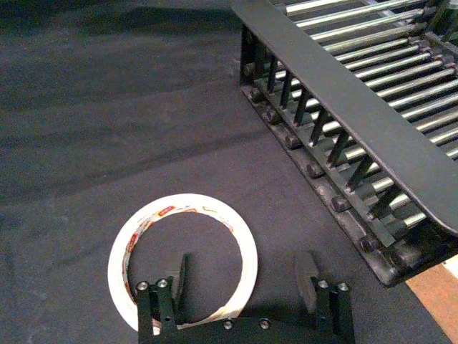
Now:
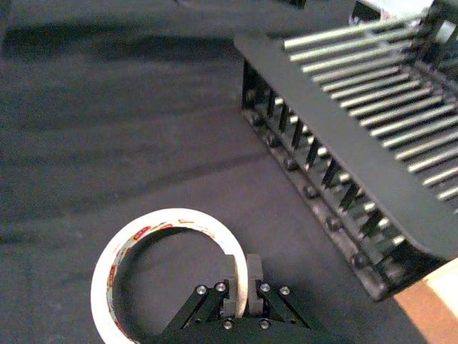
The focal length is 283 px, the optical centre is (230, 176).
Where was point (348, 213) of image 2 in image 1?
[356, 194]
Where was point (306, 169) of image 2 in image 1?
[310, 146]
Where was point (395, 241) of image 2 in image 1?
[406, 222]
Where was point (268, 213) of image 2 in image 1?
[269, 194]
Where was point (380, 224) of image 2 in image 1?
[391, 204]
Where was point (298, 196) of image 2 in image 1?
[302, 176]
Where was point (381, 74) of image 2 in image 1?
[389, 46]
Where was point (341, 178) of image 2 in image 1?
[348, 156]
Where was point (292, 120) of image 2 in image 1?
[294, 96]
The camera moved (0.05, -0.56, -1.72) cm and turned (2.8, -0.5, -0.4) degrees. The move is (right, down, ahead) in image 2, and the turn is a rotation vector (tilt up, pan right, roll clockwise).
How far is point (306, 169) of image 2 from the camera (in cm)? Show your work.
In image 1: (310, 146)
Lens distortion: small
With the camera's turn undone = (310, 146) rotated by (-2.8, 0.5, 0.4) degrees = (313, 160)
Disparity in y = 160 - 169 = -9 px, too small to triangulate
Depth by eye ≈ 22.6 cm
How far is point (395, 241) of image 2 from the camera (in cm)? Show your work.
In image 1: (406, 222)
Lens distortion: small
With the camera's turn undone = (406, 222) rotated by (-2.8, 0.5, 0.4) degrees = (411, 238)
Disparity in x = 411 - 395 = 16 px
Pixels from centre = 411 - 230 = 181 px
Depth = (focal length × move right - pixels from centre × move ahead) / disparity = (283 × 0.05 - 181 × (-1.72)) / 16 = (14.15 - (-311.32)) / 16 = 325.47 / 16 = 20.3 cm
